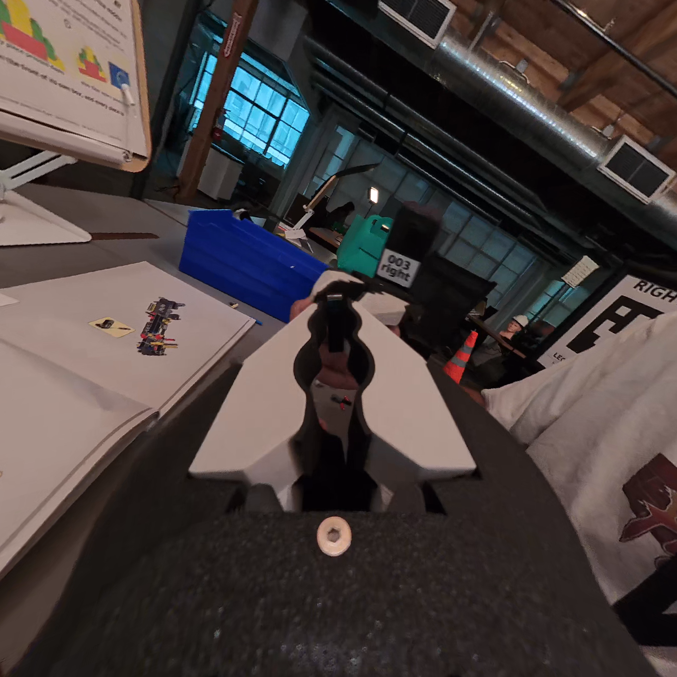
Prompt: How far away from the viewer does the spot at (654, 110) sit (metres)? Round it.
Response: I'd estimate 2.97m.

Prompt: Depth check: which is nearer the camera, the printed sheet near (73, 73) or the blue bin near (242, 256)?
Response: That's the printed sheet.

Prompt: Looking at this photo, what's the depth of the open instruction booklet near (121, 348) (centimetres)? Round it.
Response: I'd estimate 28cm.

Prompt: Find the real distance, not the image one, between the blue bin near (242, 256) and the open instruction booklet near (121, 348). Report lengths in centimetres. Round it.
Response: Estimated: 25cm.

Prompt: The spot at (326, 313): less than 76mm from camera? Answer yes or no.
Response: No.

